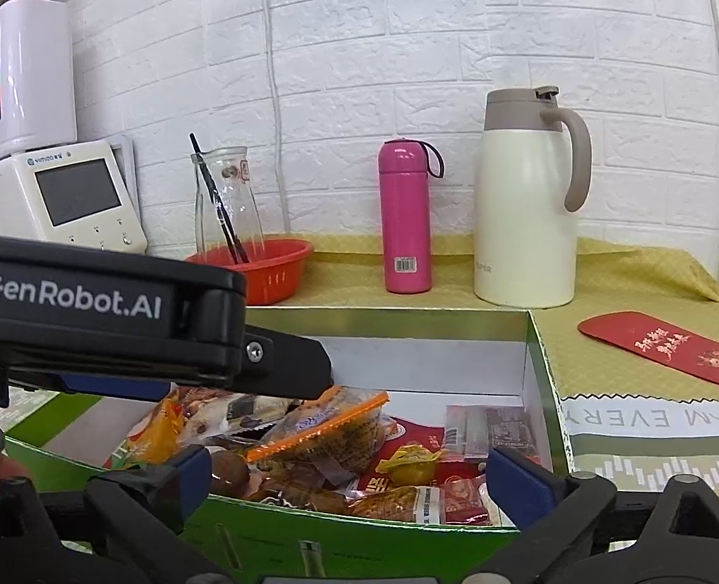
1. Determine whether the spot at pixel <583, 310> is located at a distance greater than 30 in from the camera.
No
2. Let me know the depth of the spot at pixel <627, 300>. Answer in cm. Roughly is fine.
52 cm
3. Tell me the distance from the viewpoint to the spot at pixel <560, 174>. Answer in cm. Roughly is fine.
49 cm
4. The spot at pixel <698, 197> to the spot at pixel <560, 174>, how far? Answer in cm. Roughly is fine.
25 cm
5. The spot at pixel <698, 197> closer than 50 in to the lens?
Yes
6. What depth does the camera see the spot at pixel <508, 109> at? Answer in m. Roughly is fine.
0.50 m
